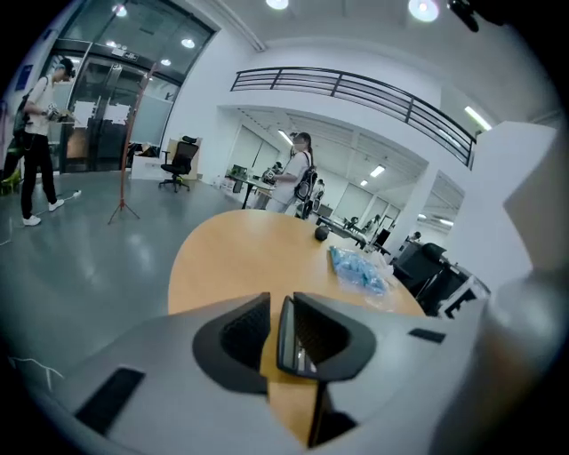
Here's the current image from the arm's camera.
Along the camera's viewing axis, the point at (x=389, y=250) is 6.3 feet out.
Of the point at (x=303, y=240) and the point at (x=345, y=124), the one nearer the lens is the point at (x=303, y=240).
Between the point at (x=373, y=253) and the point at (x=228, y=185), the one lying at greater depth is the point at (x=228, y=185).
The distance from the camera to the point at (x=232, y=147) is 13.9 feet.
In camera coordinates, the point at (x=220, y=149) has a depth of 12.8 feet.
